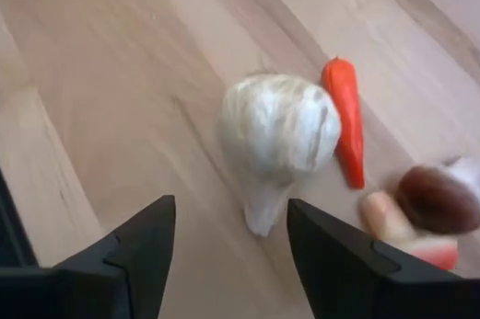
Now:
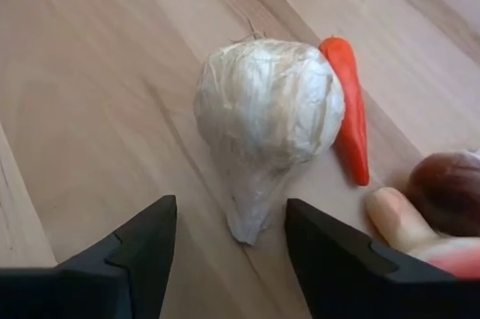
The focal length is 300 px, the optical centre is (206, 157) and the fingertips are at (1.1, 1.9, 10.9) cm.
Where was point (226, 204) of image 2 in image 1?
[244, 201]
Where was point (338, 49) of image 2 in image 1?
[341, 70]
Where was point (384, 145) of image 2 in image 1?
[380, 152]
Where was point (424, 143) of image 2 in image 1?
[416, 150]
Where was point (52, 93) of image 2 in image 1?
[97, 107]
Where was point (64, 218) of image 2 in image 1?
[115, 213]
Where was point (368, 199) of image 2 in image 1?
[362, 201]
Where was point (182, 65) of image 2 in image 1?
[204, 81]
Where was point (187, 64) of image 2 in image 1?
[208, 79]
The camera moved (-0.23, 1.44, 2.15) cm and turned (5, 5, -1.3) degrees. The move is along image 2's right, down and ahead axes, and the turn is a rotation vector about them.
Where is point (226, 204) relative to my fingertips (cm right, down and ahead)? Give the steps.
Match in image 1: (244, 201)
Lens distortion: small
Without the rotation = (244, 201) rotated by (-5, -5, 1.3) degrees = (217, 228)
Disparity in y = 228 − 204 = 24 px
Pixels from centre = 228 − 157 = 71 px
Depth = (focal length × move down − pixels from centre × move ahead) / disparity = (300 × 1.44 − 71 × 2.15) / 24 = (432 − 152.65) / 24 = 279.35 / 24 = 11.6 cm
Right of the camera = (x − centre x) × depth / focal length = (226 − 206) × 11.6 / 300 = 0.8 cm
Down from the camera = (y − centre y) × depth / focal length = (204 − 157) × 11.6 / 300 = 1.8 cm
Offset = (right, down, depth) − fingertips = (0.8, 1.8, 11.6) − (1.1, 1.9, 10.9) = (-0.3, -0.1, 0.7) cm
Between the fingers? maybe
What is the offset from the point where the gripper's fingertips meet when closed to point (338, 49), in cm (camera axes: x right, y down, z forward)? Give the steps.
Match in image 1: (341, 70)
Lens distortion: small
Without the rotation = (341, 70) rotated by (-5, -5, 1.3) degrees = (310, 103)
Disparity in y = 103 − 49 = 54 px
Pixels from centre = 103 − 157 = -54 px
Depth = (focal length × move down − pixels from centre × move ahead) / disparity = (300 × 1.44 − (-54) × 2.15) / 54 = (432 − (-116.1)) / 54 = 548.1 / 54 = 10.2 cm
Right of the camera = (x − centre x) × depth / focal length = (338 − 206) × 10.2 / 300 = 4.5 cm
Down from the camera = (y − centre y) × depth / focal length = (49 − 157) × 10.2 / 300 = -3.7 cm
Offset = (right, down, depth) − fingertips = (4.5, -3.7, 10.2) − (1.1, 1.9, 10.9) = (3.4, -5.6, -0.7) cm
Between the fingers? no
